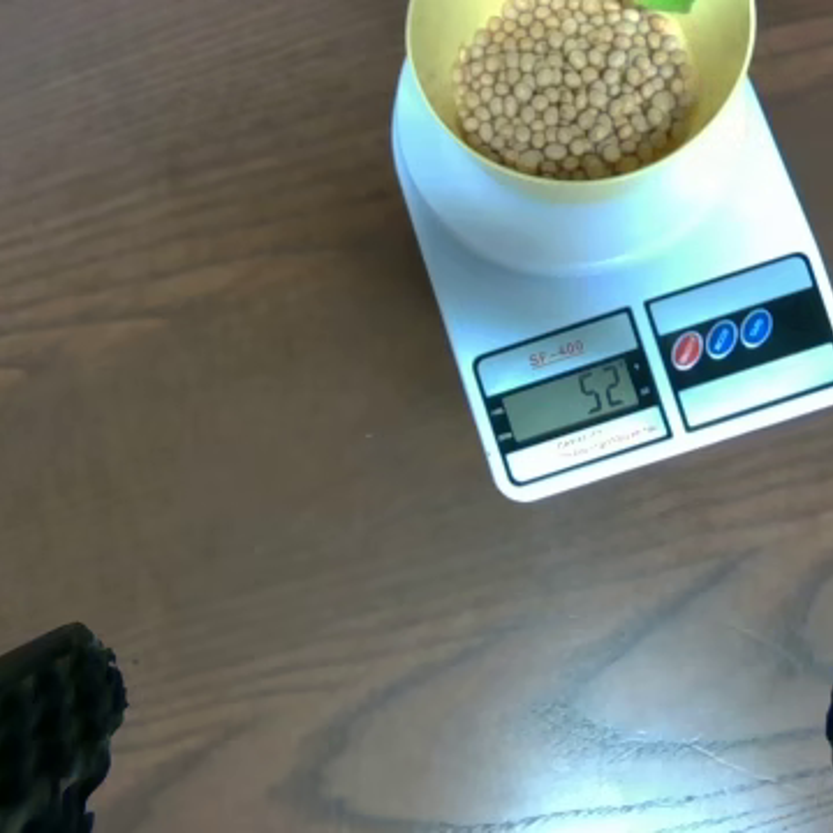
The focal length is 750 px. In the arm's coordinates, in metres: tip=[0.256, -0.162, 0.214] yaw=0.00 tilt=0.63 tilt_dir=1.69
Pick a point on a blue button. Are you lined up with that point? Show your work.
Blue button: pixel (757, 322)
Going straight down, the gripper lands at: (524, 588)
Gap right in the image: about 0.094 m
Gap up in the image: about 0.105 m
Image right, in the arm's axes = (cos(yaw), sin(yaw)) = (cos(0.00), sin(0.00)) = (1.000, 0.000)
Image up, in the arm's axes = (-sin(yaw), cos(yaw)) = (0.000, 1.000)
Move = gap right * image right + gap up * image up = 0.094 * (1.000, 0.000) + 0.105 * (0.000, 1.000) = (0.094, 0.105) m
New position = tip + move = (0.256, -0.162) + (0.094, 0.105) = (0.350, -0.057) m
Length of the move = sqrt(0.094^2 + 0.105^2) = 0.141 m
Lined up (within 0.02 m)? 0.141 >= 0.02, so no
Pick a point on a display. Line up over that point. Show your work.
Display: pixel (586, 394)
Going straight down, the gripper lands at: (524, 588)
Gap right in the image: about 0.026 m
Gap up in the image: about 0.077 m
Image right, in the arm's axes = (cos(yaw), sin(yaw)) = (cos(0.00), sin(0.00)) = (1.000, 0.000)
Image up, in the arm's axes = (-sin(yaw), cos(yaw)) = (0.000, 1.000)
Move = gap right * image right + gap up * image up = 0.026 * (1.000, 0.000) + 0.077 * (0.000, 1.000) = (0.026, 0.077) m
New position = tip + move = (0.256, -0.162) + (0.026, 0.077) = (0.282, -0.085) m
Length of the move = sqrt(0.026^2 + 0.077^2) = 0.081 m
Lined up before the move (within 0.02 m)? 0.081 >= 0.02, so no
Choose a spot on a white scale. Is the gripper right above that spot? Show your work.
White scale: pixel (649, 334)
Going straight down, the gripper lands at: (524, 588)
Gap right in the image: about 0.051 m
Gap up in the image: about 0.101 m
Image right, in the arm's axes = (cos(yaw), sin(yaw)) = (cos(0.00), sin(0.00)) = (1.000, 0.000)
Image up, in the arm's axes = (-sin(yaw), cos(yaw)) = (0.000, 1.000)
Move = gap right * image right + gap up * image up = 0.051 * (1.000, 0.000) + 0.101 * (0.000, 1.000) = (0.051, 0.101) m
New position = tip + move = (0.256, -0.162) + (0.051, 0.101) = (0.307, -0.061) m
Length of the move = sqrt(0.051^2 + 0.101^2) = 0.113 m
Lined up (within 0.02 m)? 0.113 >= 0.02, so no
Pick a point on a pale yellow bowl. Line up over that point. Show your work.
Pale yellow bowl: pixel (716, 33)
Going straight down, the gripper lands at: (524, 588)
Gap right in the image: about 0.073 m
Gap up in the image: about 0.201 m
Image right, in the arm's axes = (cos(yaw), sin(yaw)) = (cos(0.00), sin(0.00)) = (1.000, 0.000)
Image up, in the arm's axes = (-sin(yaw), cos(yaw)) = (0.000, 1.000)
Move = gap right * image right + gap up * image up = 0.073 * (1.000, 0.000) + 0.201 * (0.000, 1.000) = (0.073, 0.201) m
New position = tip + move = (0.256, -0.162) + (0.073, 0.201) = (0.329, 0.039) m
Length of the move = sqrt(0.073^2 + 0.201^2) = 0.214 m
Lined up before the move (within 0.02 m)? 0.214 >= 0.02, so no
